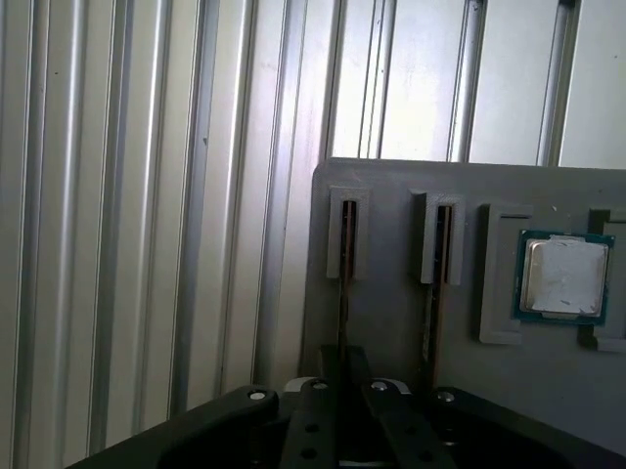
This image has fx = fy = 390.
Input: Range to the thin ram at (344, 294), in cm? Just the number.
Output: 16.1
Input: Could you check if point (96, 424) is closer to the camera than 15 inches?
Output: yes
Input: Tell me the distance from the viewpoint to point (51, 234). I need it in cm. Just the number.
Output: 18.4
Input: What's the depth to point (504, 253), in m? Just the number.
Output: 0.157
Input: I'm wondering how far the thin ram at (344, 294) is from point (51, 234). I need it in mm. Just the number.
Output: 143
